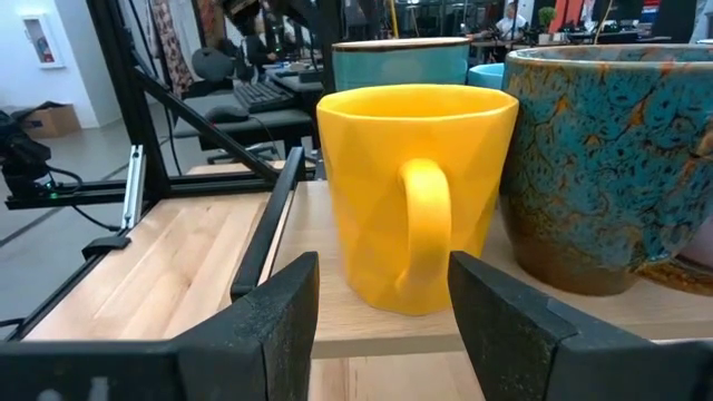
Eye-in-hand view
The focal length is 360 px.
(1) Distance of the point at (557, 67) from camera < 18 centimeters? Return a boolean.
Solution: True
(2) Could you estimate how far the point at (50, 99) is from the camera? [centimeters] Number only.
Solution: 412.9
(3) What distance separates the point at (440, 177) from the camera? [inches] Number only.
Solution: 4.6
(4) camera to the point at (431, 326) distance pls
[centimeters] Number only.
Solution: 16.9
